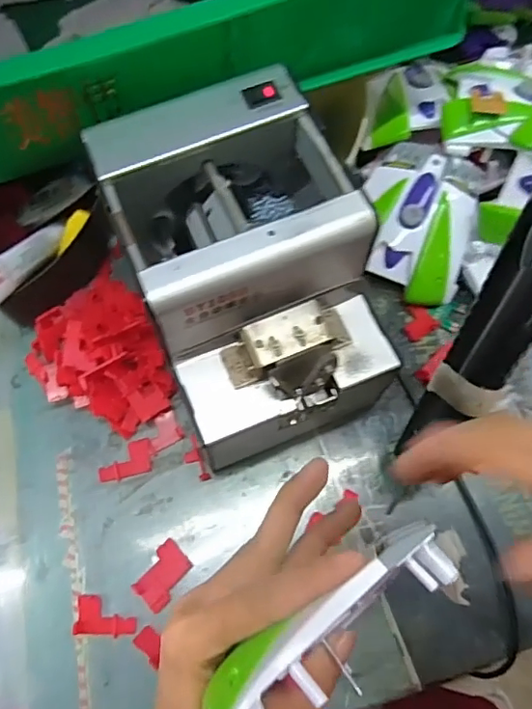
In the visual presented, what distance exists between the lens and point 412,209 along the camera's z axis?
0.40m

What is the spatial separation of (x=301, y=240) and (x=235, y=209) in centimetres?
4.9

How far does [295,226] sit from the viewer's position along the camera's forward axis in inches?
10.88

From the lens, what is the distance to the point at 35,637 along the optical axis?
1.079 feet

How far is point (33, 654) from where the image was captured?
1.069 feet

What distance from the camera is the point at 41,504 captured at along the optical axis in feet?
1.18

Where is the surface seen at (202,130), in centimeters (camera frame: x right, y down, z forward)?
(-3.7, -12.2, 30.2)

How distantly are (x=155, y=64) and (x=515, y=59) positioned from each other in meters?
0.33

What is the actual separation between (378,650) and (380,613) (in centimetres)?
2.2

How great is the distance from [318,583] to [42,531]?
9.31 inches

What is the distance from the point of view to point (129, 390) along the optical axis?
1.223 feet

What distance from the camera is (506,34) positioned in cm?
52.2

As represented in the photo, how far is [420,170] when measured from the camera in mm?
413

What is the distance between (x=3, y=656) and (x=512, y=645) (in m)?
0.31

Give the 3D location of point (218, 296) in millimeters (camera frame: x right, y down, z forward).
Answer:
(-25, -28, 274)

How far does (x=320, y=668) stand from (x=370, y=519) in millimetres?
159

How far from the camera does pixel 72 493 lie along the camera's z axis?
1.192 ft

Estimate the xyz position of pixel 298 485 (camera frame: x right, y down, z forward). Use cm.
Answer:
(1.2, 5.5, 22.6)
